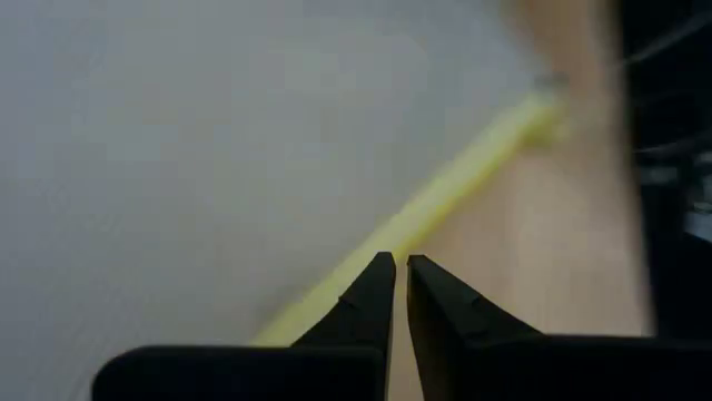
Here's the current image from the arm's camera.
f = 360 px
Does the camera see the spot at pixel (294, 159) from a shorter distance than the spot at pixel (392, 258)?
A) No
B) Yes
A
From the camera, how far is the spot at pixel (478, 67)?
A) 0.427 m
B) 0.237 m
B
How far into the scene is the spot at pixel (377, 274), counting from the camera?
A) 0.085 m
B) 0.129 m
A
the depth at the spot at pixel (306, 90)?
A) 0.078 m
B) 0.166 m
B
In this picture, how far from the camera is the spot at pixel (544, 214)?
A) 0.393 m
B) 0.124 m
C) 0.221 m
C
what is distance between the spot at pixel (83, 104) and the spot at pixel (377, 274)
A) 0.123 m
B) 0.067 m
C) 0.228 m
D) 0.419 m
A
